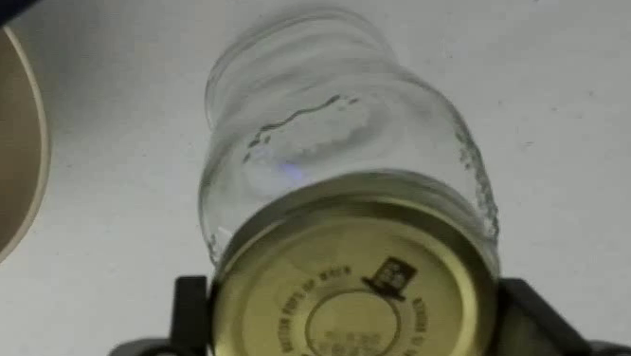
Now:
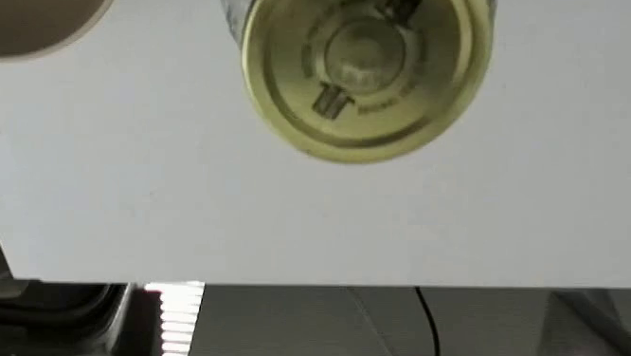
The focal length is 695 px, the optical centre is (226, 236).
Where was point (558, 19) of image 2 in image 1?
[496, 184]
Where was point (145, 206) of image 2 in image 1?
out of view
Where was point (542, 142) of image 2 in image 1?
hidden
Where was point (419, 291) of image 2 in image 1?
out of view
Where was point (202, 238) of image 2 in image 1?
out of view
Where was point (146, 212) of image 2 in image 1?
out of view
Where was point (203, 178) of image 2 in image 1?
out of view
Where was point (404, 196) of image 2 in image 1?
out of view
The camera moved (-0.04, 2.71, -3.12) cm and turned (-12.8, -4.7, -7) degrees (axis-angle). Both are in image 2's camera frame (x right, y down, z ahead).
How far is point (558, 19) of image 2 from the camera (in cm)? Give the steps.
Match in image 1: (496, 184)
Lens distortion: small
With the camera's turn undone = (496, 184) rotated by (12.8, 4.7, 7) degrees = (591, 58)
Disparity in y = 58 - 19 = 39 px
Pixels from centre = 58 - 236 = -178 px
Depth = (focal length · move down - pixels from centre · move ahead) / disparity = (695 · 2.71 - (-178) · (-3.12)) / 39 = (1883.45 - 555.36) / 39 = 1328.09 / 39 = 34.1 cm
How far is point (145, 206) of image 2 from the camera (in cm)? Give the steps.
Match in image 1: out of view, so can't triangulate
Depth ≈ 44.7 cm
